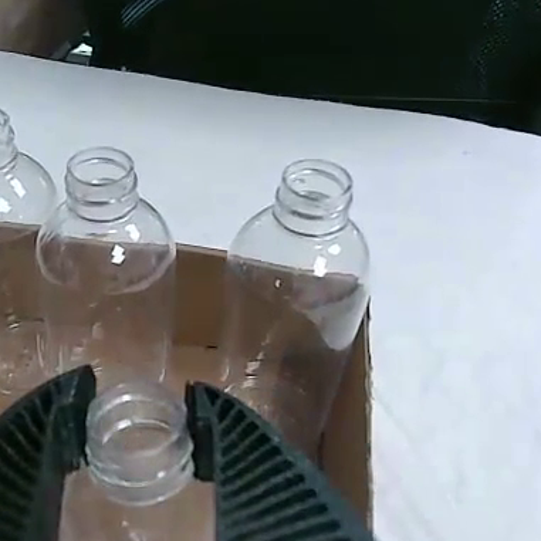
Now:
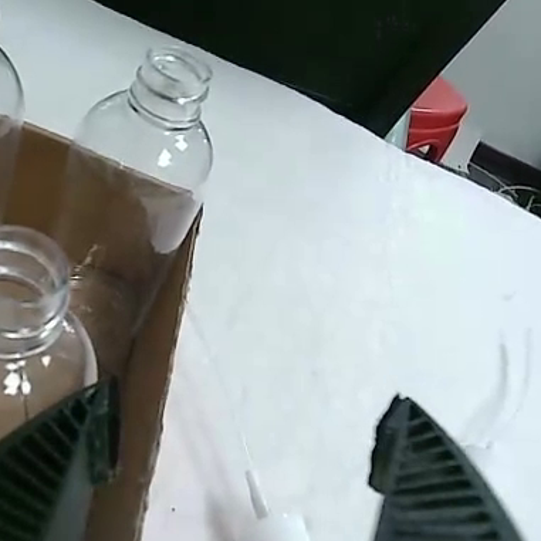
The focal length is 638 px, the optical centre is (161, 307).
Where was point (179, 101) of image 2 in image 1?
[324, 216]
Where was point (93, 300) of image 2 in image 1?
[272, 398]
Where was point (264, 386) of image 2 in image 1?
[479, 461]
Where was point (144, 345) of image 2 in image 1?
[334, 444]
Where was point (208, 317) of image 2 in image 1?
[397, 391]
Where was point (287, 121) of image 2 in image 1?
[442, 152]
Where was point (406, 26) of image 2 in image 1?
out of view
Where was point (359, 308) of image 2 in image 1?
out of view
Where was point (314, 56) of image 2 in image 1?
[457, 67]
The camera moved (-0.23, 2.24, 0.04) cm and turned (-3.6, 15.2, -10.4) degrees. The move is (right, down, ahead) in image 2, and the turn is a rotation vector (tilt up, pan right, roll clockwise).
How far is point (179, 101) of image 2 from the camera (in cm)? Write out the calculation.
Same point in image 1: (324, 216)
Lens distortion: small
Without the rotation = (324, 216) rotated by (3.6, -15.2, 10.4) degrees = (170, 194)
Shift in y = 194 - 101 = 93 px
Pixels from centre = 194 - 307 = -113 px
Depth = (focal length * move down - pixels from centre * move ahead) / shift = (638 * 2.24 - (-113) * 0.04) / 93 = (1429.12 - (-4.52)) / 93 = 1433.64 / 93 = 15.4 cm
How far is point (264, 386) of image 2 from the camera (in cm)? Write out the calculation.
Same point in image 1: (479, 461)
Lens distortion: small
Without the rotation = (479, 461) rotated by (3.6, -15.2, 10.4) degrees = (261, 443)
Shift in y = 443 - 386 = 57 px
Pixels from centre = 443 - 307 = 136 px
Depth = (focal length * move down - pixels from centre * move ahead) / shift = (638 * 2.24 - 136 * 0.04) / 57 = (1429.12 - 5.44) / 57 = 1423.68 / 57 = 25.0 cm
